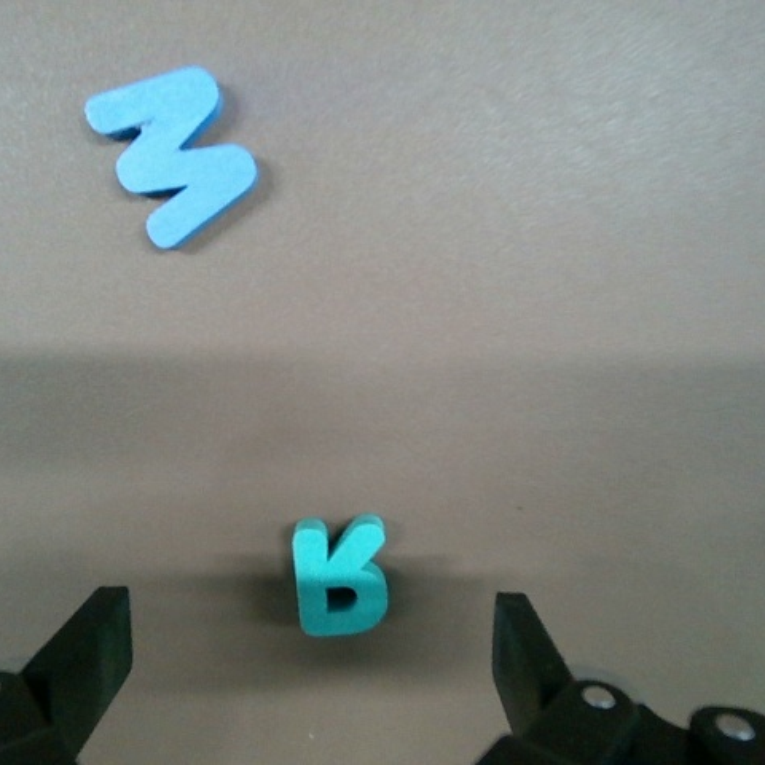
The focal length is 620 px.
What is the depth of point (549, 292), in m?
0.164
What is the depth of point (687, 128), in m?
0.155
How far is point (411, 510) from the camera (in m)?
0.177
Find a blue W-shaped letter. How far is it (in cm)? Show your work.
Pixel: (164, 110)
Edge pixels: (141, 81), (211, 217)
Span in pixels = √((211 - 141)² + (217 - 81)²) = 153 px
Real span ≈ 3.4 cm
Depth = focal length · real span / span in pixels = 620 · 3.4 / 153 = 13.8 cm
